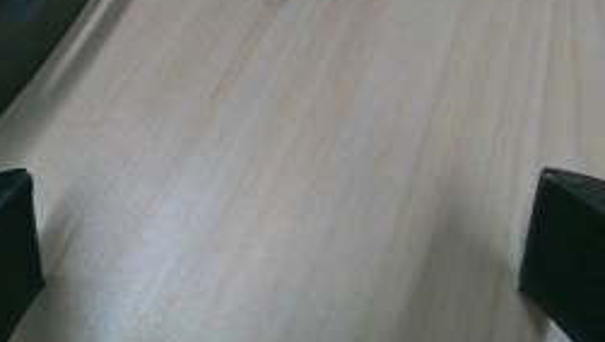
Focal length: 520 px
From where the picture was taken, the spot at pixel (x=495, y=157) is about 4.6 inches away.
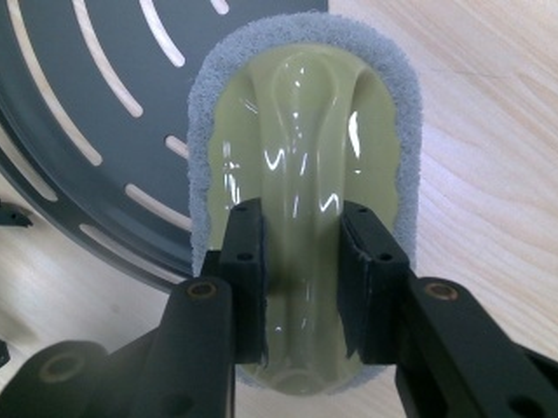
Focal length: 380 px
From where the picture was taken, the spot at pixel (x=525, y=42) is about 9.0 inches away.
